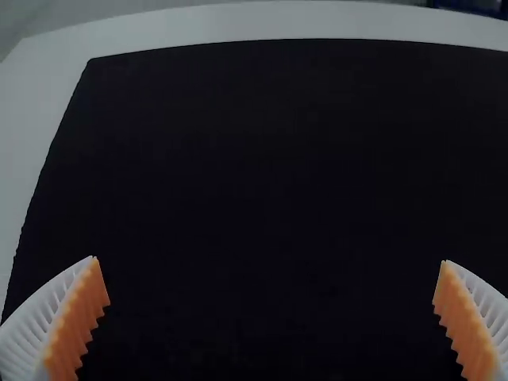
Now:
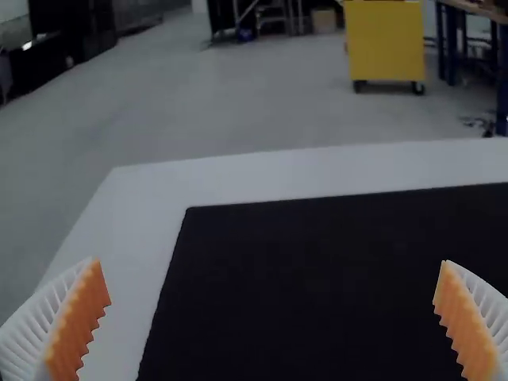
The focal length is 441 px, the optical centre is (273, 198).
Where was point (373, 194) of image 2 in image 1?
[296, 40]
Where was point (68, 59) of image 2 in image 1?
out of view
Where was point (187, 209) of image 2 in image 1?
[88, 62]
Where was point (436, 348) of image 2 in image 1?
[384, 202]
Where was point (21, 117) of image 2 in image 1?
out of view
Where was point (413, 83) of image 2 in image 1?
out of view
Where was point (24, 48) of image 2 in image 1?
out of view
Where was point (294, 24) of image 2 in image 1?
out of view
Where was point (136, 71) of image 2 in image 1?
out of view
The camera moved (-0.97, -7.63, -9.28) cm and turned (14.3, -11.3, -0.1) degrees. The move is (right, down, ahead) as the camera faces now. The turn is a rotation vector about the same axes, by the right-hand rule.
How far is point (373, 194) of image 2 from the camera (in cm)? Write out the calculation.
Match in image 1: (296, 40)
Lens distortion: too large to triangulate
Depth by eye ≈ 78.2 cm
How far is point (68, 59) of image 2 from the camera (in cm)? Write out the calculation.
Match in image 1: out of view, so can't triangulate
Depth by eye ≈ 717.7 cm
